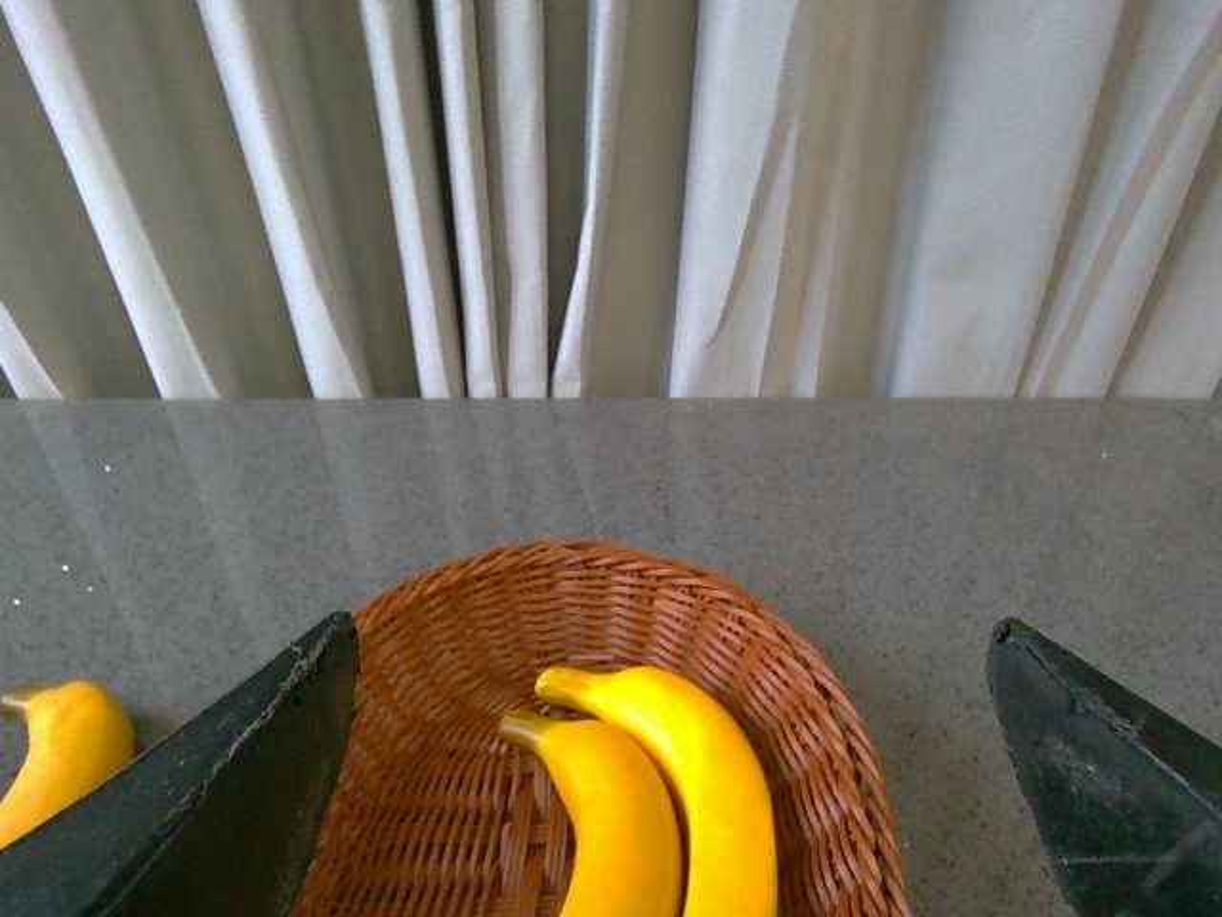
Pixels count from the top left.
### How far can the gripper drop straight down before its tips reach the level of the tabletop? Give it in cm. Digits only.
23.4

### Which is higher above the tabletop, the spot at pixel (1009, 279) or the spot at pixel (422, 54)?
spot at pixel (422, 54)

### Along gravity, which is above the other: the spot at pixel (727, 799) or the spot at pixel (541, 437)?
spot at pixel (727, 799)

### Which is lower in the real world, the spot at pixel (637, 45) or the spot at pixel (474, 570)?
spot at pixel (474, 570)

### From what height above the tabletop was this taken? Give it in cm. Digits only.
30.7

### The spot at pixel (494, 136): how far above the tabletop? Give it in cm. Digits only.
21.5

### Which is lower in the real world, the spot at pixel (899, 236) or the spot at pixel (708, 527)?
spot at pixel (708, 527)

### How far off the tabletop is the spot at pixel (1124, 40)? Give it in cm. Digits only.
27.3

